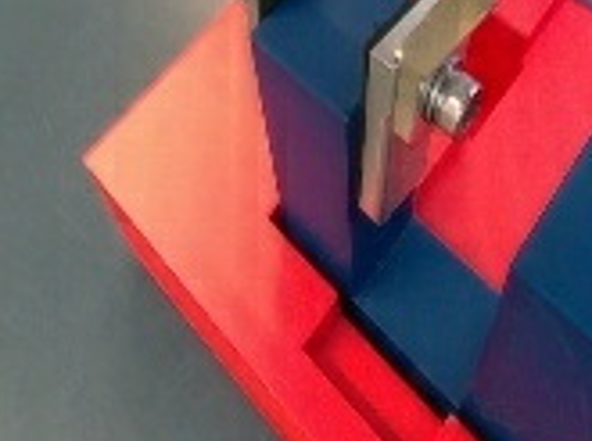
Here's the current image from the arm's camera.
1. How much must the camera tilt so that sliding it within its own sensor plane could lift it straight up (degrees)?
58°.
